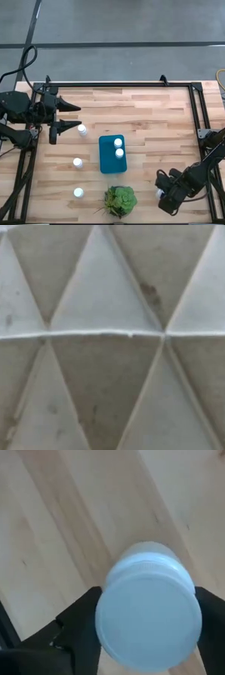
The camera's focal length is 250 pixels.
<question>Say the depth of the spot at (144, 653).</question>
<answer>around 8 cm</answer>
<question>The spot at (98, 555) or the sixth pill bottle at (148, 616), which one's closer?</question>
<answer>the sixth pill bottle at (148, 616)</answer>
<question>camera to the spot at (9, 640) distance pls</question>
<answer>around 20 cm</answer>
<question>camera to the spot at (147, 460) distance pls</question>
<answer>around 14 cm</answer>
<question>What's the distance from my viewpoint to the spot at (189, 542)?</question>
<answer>around 14 cm</answer>
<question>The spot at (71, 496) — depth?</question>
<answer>around 16 cm</answer>
